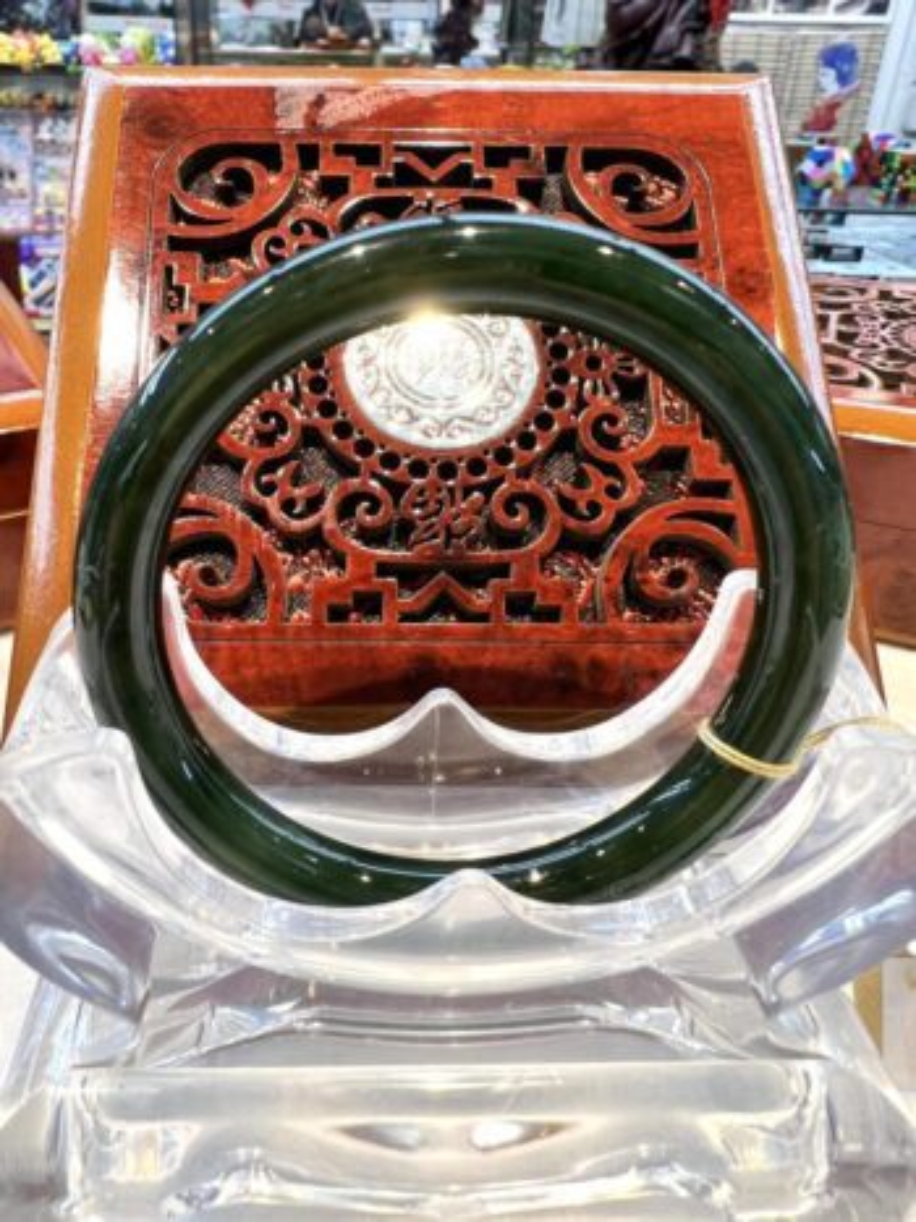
<question>Say the depth of the dark green jade bangle. Answer in mm.</question>
<answer>167</answer>
<question>Say the depth of the spot at (x=741, y=752). Answer in mm.</question>
<answer>176</answer>
<question>Say the depth of the spot at (x=561, y=964). Answer in mm.</question>
<answer>170</answer>
<question>Say the depth of the spot at (x=53, y=799). Answer in mm.</question>
<answer>171</answer>
